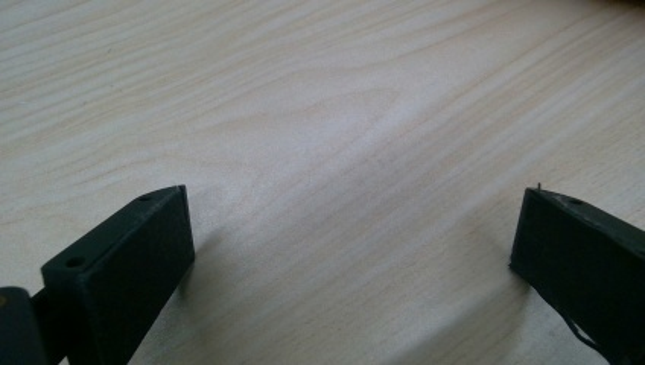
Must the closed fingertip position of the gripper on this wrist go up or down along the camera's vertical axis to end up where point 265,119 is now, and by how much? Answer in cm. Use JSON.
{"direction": "up", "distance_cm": 3.0}

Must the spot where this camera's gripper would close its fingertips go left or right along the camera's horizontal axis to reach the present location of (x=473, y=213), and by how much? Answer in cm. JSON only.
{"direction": "right", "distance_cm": 3.8}

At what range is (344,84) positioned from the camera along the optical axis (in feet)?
0.41

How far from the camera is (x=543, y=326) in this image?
89 millimetres

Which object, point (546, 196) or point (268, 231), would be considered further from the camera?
point (268, 231)

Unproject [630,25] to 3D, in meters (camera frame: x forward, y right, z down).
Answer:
(0.138, 0.129, -0.066)

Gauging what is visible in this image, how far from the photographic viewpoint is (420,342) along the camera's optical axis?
88 mm

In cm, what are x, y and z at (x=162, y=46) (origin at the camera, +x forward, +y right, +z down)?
(13.7, -6.7, -5.7)

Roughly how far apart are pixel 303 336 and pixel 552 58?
0.14m

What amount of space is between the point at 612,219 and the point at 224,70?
128mm

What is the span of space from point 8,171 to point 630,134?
21.6 centimetres

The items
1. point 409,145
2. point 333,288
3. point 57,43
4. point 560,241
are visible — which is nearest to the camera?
point 560,241

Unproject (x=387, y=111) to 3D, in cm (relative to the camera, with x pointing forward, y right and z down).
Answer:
(12.1, 2.4, -2.6)

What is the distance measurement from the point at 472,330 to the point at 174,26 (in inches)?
6.29

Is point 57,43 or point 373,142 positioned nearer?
point 373,142

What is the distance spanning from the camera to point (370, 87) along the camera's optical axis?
126 millimetres

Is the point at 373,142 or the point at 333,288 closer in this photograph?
the point at 333,288

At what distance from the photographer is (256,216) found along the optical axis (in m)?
0.10

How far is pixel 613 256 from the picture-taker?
2.40 inches

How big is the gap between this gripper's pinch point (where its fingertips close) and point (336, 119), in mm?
31

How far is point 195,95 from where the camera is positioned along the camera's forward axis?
0.412ft

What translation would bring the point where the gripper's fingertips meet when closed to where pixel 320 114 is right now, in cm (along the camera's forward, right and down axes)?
(0.7, -1.0, -3.2)

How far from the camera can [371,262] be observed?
0.10m

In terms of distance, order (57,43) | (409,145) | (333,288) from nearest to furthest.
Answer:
1. (333,288)
2. (409,145)
3. (57,43)

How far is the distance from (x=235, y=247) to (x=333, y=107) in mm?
61

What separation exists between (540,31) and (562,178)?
7.1 centimetres

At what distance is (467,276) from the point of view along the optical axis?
95mm
